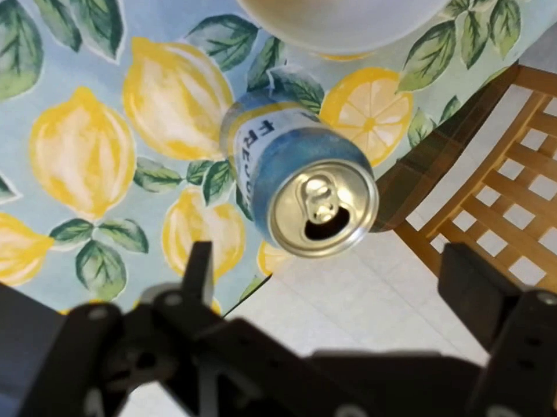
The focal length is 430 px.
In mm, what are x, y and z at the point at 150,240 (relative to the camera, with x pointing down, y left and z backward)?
(25, 98, -319)

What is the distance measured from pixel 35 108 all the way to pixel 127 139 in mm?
57

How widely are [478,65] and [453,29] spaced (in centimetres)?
3.7

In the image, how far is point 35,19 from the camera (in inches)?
9.15

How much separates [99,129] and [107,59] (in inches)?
1.77

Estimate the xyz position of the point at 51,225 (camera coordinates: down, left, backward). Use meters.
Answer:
(0.012, 0.161, -0.292)

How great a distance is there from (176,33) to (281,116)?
90 mm

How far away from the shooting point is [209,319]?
0.104 metres

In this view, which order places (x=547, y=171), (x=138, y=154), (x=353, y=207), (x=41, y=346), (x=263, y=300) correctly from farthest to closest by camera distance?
(x=263, y=300)
(x=41, y=346)
(x=547, y=171)
(x=138, y=154)
(x=353, y=207)

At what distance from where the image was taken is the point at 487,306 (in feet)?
0.440

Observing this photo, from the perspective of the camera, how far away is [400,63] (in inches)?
12.01

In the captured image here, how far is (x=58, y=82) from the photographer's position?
0.251m

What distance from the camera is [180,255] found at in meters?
0.332

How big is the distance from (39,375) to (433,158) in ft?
2.355

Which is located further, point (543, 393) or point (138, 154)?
point (138, 154)

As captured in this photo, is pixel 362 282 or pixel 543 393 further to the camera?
pixel 362 282

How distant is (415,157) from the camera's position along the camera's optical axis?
0.710m

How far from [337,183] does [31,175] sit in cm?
20.4

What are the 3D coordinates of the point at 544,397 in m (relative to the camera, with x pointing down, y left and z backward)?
(0.033, -0.046, -0.077)

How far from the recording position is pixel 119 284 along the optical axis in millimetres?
330

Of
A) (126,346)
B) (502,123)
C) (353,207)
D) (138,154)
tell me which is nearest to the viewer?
(126,346)

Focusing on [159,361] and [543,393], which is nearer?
[543,393]

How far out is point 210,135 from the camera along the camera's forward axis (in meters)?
0.292
